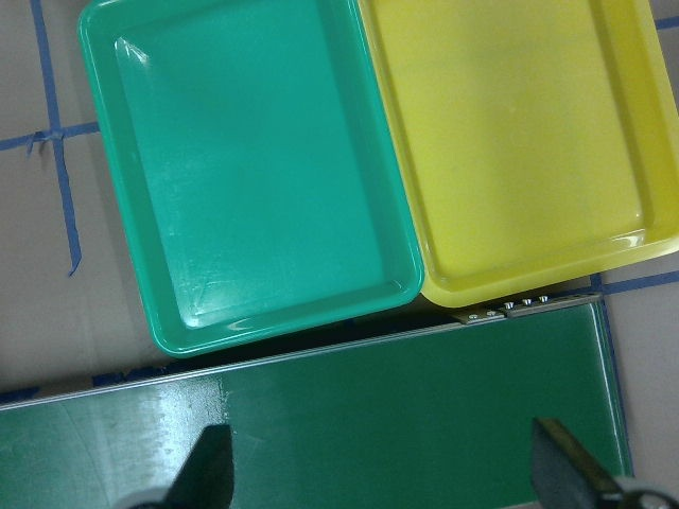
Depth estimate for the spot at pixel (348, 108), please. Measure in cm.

45.9 centimeters

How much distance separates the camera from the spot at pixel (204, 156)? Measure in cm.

46.3 centimeters

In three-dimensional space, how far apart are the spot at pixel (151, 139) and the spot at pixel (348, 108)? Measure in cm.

18.7 centimeters

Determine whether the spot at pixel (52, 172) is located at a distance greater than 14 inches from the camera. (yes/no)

yes

